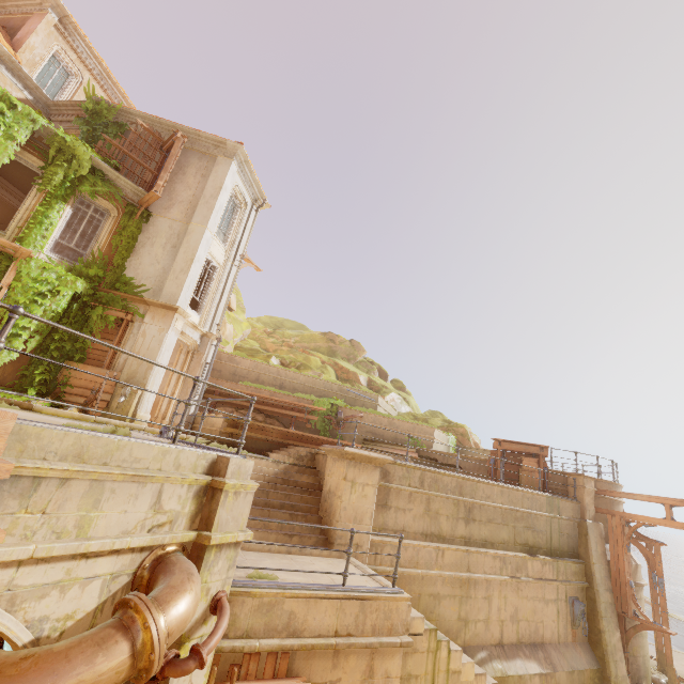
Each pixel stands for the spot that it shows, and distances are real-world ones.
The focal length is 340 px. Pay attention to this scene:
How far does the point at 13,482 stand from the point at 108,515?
1.00m

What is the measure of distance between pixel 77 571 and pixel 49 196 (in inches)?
535

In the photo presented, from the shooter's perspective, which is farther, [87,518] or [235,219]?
[235,219]

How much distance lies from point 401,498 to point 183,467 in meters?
7.58

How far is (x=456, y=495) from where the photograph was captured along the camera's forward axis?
37.0 feet

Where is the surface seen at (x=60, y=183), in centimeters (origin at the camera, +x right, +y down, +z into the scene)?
(-1011, -570, 1227)

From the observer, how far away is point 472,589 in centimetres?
1052

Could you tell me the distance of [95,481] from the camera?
358 cm

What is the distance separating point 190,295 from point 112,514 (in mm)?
11949

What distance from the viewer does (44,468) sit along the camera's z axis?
10.5 feet

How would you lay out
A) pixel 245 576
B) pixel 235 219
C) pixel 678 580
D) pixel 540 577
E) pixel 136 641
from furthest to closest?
pixel 678 580
pixel 235 219
pixel 540 577
pixel 245 576
pixel 136 641

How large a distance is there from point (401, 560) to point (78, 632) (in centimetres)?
824

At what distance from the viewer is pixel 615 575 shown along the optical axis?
13125 mm

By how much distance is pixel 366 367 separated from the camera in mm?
33094

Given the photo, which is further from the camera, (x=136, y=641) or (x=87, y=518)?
(x=87, y=518)

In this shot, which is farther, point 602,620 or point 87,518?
point 602,620

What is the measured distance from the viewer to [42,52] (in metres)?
15.3

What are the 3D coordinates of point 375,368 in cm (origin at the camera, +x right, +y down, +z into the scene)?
(329, 256, 3344)

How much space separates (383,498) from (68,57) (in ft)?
79.2

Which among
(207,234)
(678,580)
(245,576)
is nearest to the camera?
(245,576)

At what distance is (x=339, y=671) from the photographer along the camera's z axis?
579 centimetres

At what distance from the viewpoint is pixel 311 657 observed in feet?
18.5

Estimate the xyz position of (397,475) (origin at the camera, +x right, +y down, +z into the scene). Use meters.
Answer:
(1.68, 4.06, 10.44)
